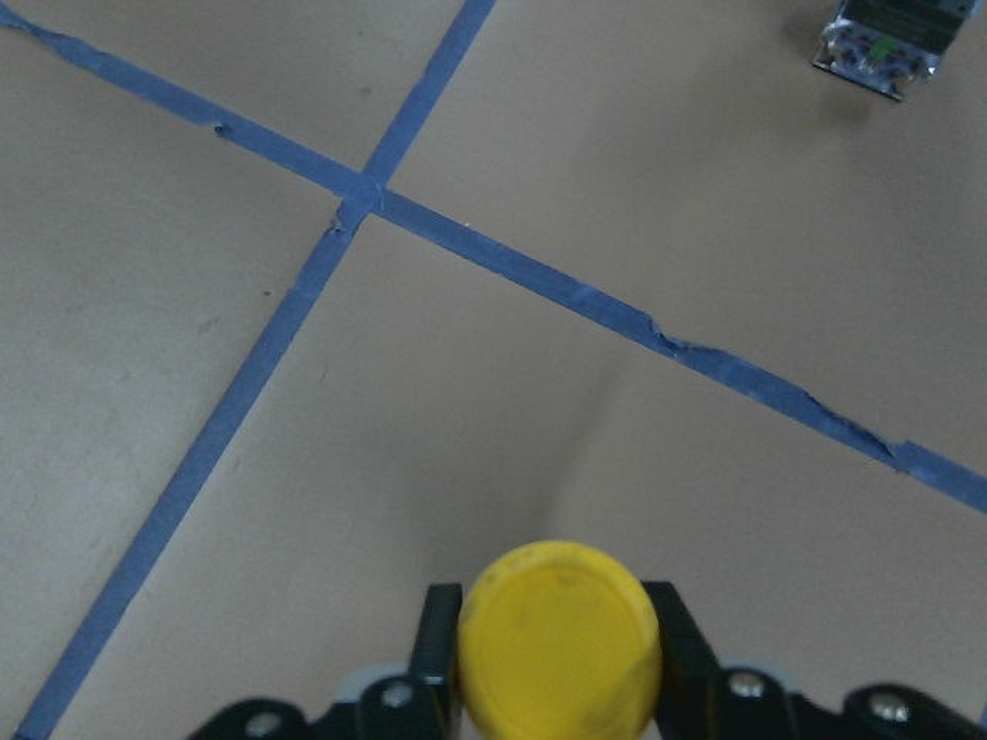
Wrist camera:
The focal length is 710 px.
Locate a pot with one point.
This photo doesn't show any pot.

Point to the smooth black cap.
I don't see a smooth black cap.

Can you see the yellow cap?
Yep

